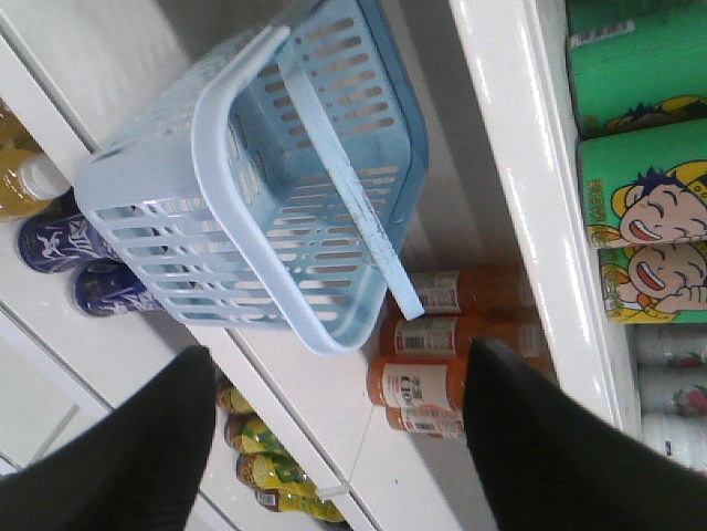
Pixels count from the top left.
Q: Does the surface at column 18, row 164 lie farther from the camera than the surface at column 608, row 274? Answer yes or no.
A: Yes
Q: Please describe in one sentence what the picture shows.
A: A light blue plastic basket with a handle rests on a white shelf among bottles and cans, with two dark, blurred gripper fingers visible at the lower edge.
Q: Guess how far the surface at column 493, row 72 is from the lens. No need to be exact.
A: 0.24 meters
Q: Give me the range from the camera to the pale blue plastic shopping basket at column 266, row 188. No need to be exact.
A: 0.55 meters
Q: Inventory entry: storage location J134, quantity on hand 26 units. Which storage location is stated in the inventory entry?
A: Location J134
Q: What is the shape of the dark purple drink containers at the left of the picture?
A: Cylindrical
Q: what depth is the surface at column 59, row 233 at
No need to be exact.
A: 0.58 meters
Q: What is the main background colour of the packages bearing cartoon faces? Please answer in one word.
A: Green
